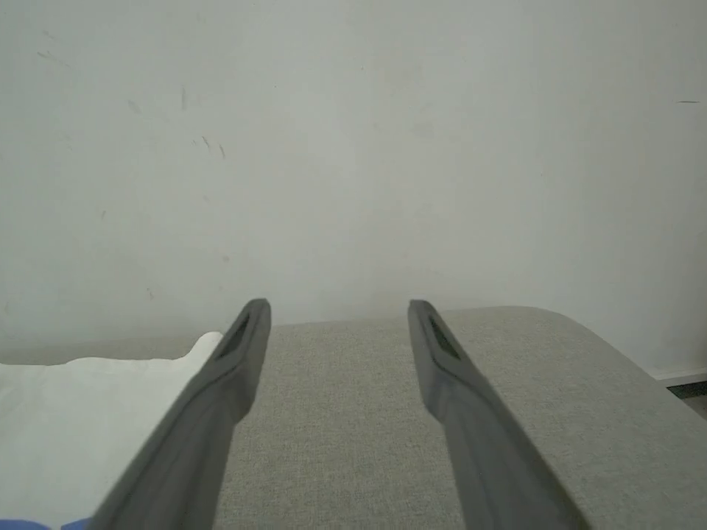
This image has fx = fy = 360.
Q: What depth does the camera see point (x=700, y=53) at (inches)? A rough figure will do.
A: 19 in
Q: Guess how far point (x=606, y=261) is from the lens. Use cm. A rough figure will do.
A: 61 cm
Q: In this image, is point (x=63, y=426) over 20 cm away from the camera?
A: yep
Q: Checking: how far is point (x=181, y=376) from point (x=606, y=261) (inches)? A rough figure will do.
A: 26 in
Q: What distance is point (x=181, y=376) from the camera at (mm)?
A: 339 mm
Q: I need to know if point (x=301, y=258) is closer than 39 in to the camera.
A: yep
